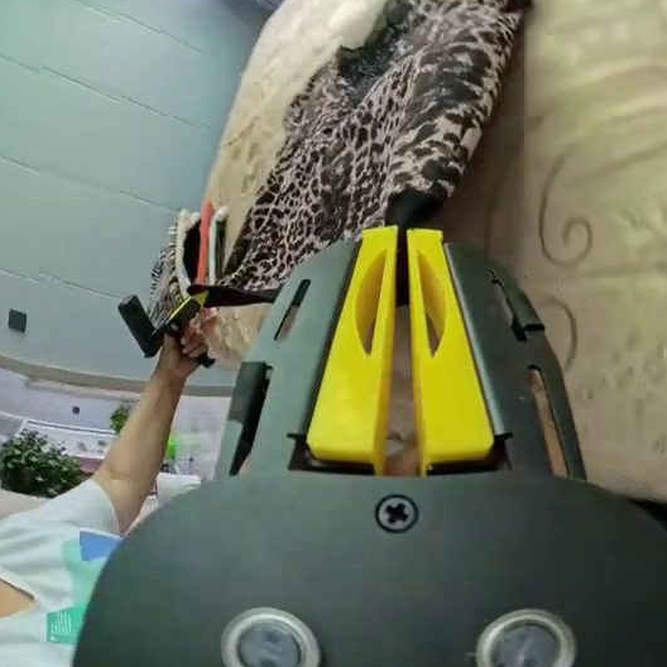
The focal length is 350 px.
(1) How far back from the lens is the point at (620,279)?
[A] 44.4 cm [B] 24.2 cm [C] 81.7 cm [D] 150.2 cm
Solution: B
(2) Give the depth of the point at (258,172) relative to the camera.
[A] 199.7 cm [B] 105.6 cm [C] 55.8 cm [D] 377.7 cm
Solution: B
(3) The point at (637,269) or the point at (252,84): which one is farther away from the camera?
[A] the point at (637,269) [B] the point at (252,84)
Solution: B
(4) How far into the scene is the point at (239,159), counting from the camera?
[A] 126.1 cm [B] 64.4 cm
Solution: A
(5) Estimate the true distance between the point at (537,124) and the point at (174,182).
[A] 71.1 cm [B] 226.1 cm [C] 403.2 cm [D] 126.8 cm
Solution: B
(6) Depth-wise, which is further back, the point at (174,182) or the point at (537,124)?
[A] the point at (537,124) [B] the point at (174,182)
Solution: B
